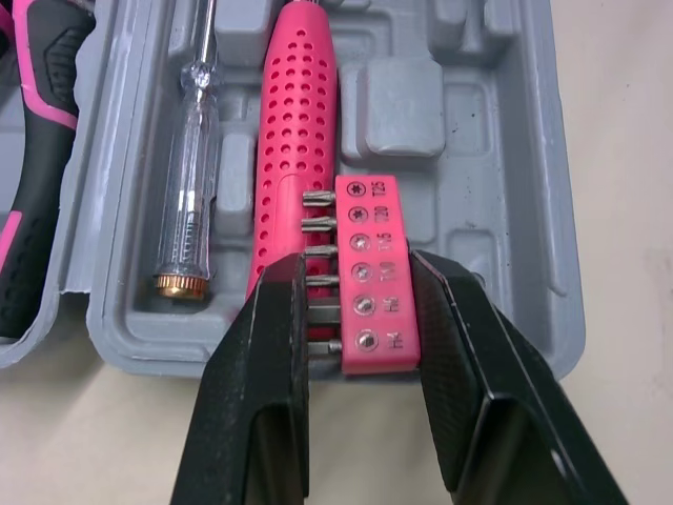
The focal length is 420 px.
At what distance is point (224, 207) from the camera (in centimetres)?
11.6

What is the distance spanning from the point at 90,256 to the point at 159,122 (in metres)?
0.042

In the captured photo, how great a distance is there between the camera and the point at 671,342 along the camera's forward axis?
0.391 feet

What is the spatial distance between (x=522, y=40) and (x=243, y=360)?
116 mm

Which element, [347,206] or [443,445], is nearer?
[443,445]

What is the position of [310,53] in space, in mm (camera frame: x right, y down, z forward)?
(-8, -57, 117)

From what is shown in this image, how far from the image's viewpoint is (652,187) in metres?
0.130

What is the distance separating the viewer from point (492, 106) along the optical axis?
0.127 meters

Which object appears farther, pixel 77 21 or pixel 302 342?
pixel 77 21

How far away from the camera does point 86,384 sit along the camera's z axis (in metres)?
0.124

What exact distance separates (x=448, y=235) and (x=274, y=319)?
69 millimetres

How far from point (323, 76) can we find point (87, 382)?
0.116 m

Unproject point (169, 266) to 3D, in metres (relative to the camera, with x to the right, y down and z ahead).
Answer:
(-0.044, 0.004, 0.108)

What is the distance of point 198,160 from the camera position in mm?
121

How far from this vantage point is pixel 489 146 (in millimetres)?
125

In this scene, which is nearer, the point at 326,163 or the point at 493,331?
the point at 493,331

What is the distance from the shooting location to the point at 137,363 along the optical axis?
95 mm

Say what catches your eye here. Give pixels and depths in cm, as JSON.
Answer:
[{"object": "grey moulded case", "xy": [494, 189], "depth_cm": 12.4}, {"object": "pink plastic bit strip", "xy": [364, 275], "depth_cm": 9.3}]
